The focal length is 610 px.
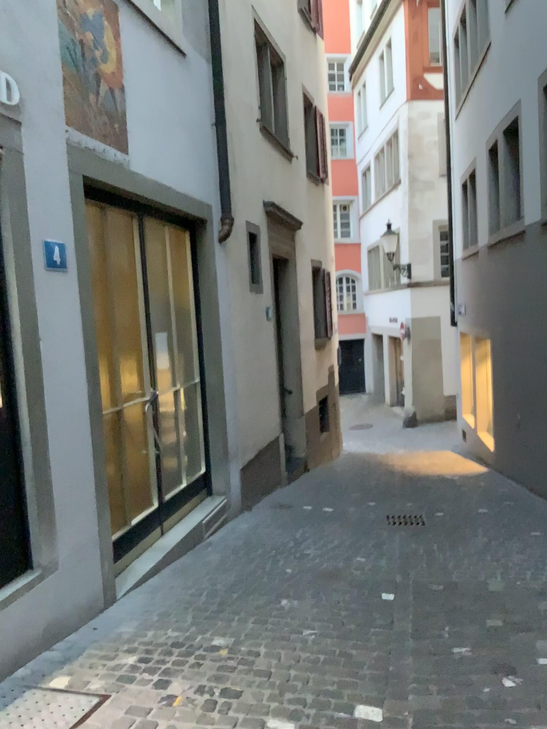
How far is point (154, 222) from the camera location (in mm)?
4793

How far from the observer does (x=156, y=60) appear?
4.59m

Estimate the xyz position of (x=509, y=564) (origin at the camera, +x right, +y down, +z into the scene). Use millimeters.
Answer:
(1663, 1451, 4289)

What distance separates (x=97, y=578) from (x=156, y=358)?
177 cm

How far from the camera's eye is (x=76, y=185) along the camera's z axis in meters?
3.55

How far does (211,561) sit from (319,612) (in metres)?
1.16

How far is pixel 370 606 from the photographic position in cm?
363

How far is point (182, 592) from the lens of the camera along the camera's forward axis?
3818mm

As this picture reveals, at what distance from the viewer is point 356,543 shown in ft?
16.0

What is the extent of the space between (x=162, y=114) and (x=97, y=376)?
6.97 feet

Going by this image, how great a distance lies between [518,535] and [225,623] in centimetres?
271

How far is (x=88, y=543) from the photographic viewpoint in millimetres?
3461

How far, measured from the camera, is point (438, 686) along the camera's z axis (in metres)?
2.70

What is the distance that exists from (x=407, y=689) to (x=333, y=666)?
1.21 ft

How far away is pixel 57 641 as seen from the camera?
3.15m

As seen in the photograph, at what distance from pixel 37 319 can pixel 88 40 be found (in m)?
1.84

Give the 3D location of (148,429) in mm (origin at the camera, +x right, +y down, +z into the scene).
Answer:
(-937, 555, 4625)

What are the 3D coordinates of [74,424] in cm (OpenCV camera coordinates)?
(-109, 37, 337)
